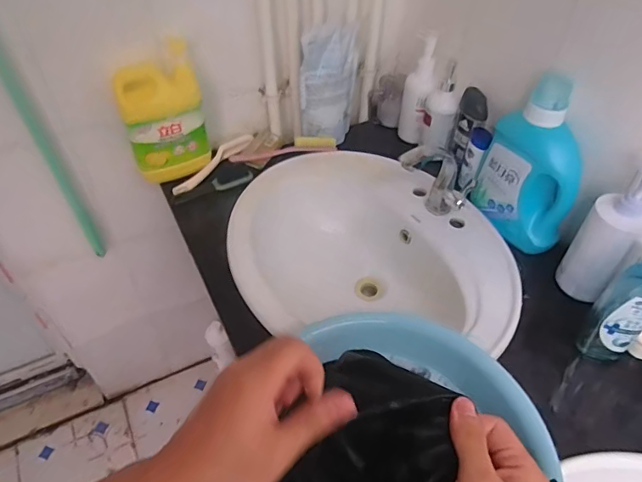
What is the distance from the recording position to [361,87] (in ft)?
3.477

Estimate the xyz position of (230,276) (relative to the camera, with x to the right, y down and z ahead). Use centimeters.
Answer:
(-15.1, 5.9, 78.9)

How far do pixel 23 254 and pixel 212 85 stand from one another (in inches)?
24.47

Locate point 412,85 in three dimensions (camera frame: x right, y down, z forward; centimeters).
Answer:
(18.5, -31.5, 95.6)

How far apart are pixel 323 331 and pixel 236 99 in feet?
1.897

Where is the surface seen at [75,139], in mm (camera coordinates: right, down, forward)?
(-459, -189, 883)

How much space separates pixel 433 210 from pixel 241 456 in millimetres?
668

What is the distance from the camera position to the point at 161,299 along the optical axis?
1224 millimetres

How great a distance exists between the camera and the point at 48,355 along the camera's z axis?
1.374 meters

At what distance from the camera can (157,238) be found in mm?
1116

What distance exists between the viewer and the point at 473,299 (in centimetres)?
73.8

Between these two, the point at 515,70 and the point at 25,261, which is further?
the point at 25,261

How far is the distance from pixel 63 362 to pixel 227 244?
90.1 cm

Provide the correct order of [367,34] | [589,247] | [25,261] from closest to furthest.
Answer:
[589,247] → [367,34] → [25,261]

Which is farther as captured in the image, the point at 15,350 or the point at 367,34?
the point at 15,350

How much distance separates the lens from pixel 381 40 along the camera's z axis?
1.007m

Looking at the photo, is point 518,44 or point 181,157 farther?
point 181,157

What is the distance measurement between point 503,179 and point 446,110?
0.203 m

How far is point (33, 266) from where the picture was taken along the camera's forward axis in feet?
3.722

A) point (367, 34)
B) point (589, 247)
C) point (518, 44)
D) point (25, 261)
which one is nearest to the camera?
point (589, 247)

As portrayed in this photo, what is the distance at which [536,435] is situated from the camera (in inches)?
18.88

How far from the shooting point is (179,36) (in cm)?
85.6

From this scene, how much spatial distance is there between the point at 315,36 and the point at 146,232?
0.578 metres
